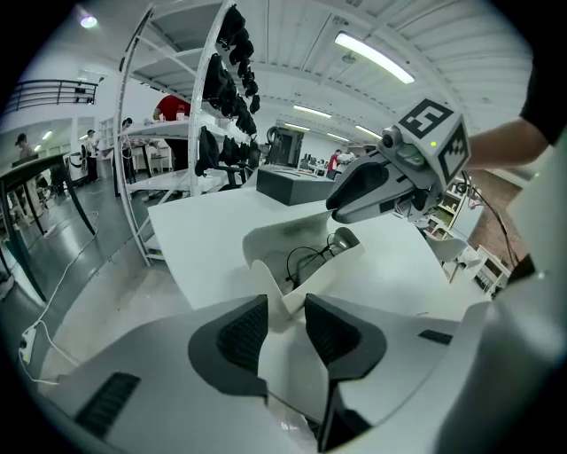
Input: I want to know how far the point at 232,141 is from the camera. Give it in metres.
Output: 1.059 metres
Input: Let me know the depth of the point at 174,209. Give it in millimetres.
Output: 227 millimetres
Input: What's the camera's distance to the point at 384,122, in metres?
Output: 3.010 metres
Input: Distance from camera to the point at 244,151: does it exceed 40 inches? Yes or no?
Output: yes
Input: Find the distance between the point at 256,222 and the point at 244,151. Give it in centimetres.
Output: 172.2 centimetres
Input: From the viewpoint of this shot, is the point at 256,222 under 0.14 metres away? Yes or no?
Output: no
